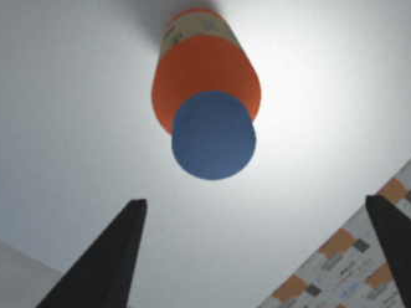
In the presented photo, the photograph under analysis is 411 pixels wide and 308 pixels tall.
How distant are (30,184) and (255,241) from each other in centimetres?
18.5

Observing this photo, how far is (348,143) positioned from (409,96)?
59 mm

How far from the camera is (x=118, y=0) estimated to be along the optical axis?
0.278 meters

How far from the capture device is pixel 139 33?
0.288 metres

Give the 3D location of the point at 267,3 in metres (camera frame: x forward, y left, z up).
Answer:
(0.282, -0.042, 0.102)

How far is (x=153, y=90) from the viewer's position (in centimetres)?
18.8

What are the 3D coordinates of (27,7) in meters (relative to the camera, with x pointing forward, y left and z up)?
(0.279, 0.114, 0.094)

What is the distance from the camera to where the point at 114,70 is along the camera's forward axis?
0.299 meters

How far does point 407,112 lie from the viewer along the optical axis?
0.323 meters

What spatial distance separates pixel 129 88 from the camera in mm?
305

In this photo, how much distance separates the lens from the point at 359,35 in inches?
11.59

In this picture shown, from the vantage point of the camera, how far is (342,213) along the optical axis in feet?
1.186

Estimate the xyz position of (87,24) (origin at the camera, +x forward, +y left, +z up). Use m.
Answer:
(0.284, 0.077, 0.086)

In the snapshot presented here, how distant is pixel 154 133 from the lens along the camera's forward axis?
32.1cm
